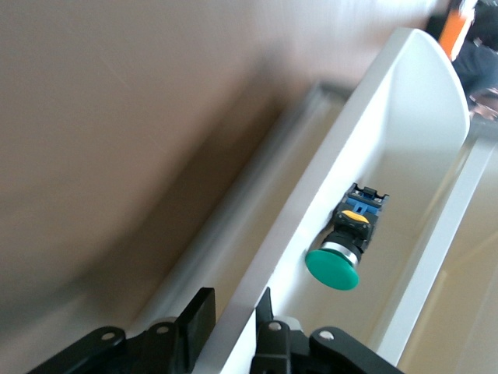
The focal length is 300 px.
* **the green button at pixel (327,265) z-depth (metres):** 0.20
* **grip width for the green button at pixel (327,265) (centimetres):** 4
